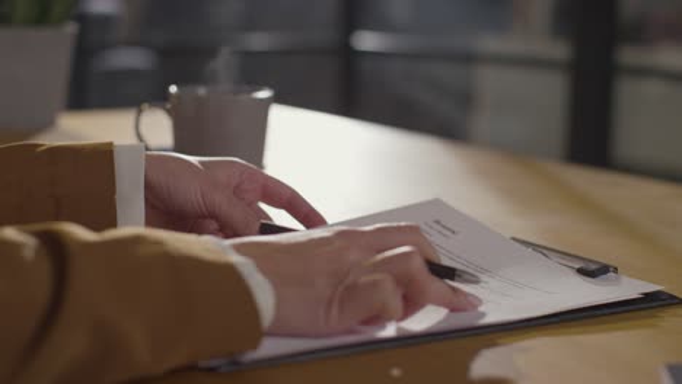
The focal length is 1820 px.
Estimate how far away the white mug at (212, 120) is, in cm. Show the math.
Opposite edges: (137, 108), (267, 128)
Physical size ≈ 11.0 cm
Size in pixels = √((267 − 137)² + (128 − 108)²) = 132 px
Depth = focal length × physical size ÷ size in pixels = 1820 × 11.0 ÷ 132 = 151.7 cm
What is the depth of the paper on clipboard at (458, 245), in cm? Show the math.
Opposite edges: (259, 347), (661, 288)
Physical size ≈ 26.4 cm
Size in pixels = √((661 − 259)² + (347 − 288)²) = 406 px
Depth = focal length × physical size ÷ size in pixels = 1820 × 26.4 ÷ 406 = 118.3 cm
